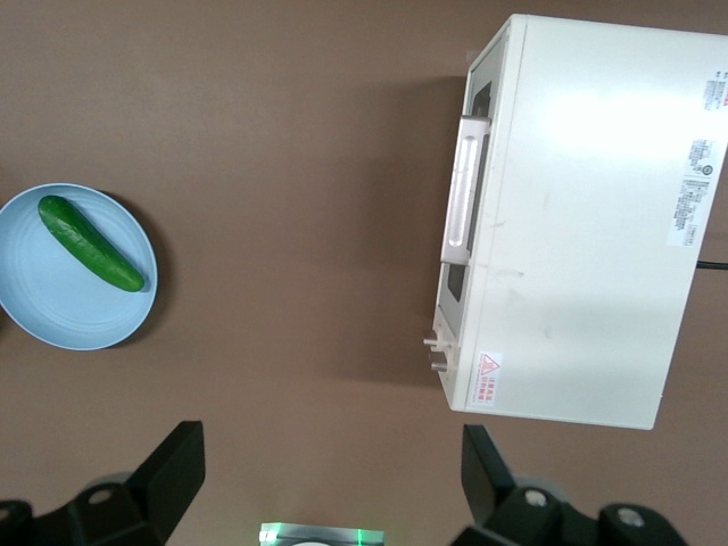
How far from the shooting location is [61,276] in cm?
59.9

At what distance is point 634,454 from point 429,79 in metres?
0.633

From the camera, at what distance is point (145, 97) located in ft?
1.832

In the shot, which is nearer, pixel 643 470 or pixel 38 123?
pixel 38 123

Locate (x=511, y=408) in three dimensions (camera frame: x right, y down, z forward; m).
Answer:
(0.138, 0.131, 0.423)

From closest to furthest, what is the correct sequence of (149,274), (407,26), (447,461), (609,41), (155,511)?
(155,511) < (609,41) < (407,26) < (149,274) < (447,461)

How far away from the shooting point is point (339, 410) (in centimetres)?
65.0

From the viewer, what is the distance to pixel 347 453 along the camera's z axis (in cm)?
66.4

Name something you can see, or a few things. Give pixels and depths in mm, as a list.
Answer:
- toaster oven (580, 217): 384 mm

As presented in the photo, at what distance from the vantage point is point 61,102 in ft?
1.833

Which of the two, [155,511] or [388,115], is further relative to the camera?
[388,115]

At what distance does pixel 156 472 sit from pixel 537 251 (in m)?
0.356

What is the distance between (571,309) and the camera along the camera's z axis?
1.317ft

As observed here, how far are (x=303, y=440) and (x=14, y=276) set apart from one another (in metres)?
0.463

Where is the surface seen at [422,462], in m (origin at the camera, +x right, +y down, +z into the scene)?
(0.082, 0.289, 0.669)

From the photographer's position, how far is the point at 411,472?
2.206ft

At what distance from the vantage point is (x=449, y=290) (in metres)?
0.503

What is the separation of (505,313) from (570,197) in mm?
117
